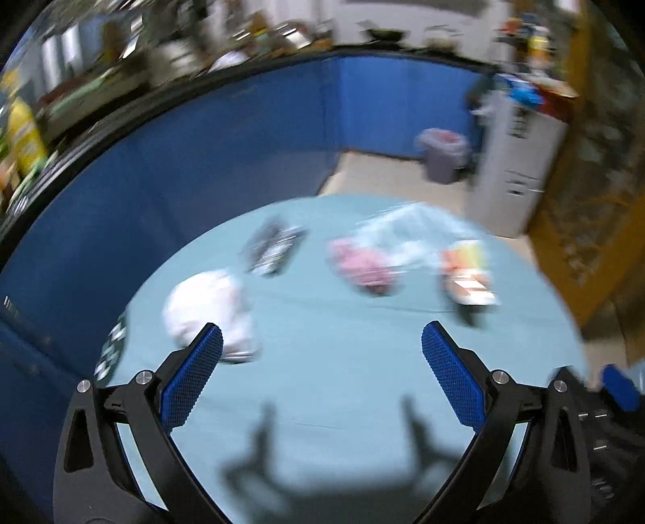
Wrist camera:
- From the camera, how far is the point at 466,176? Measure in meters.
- about 1.421 meters
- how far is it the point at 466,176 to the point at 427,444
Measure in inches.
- about 68.0 inches
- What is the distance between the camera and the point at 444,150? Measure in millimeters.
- about 1211 millimeters
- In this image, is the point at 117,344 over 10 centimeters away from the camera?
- yes
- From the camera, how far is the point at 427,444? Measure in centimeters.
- about 12.8 centimeters
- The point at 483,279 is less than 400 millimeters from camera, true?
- yes
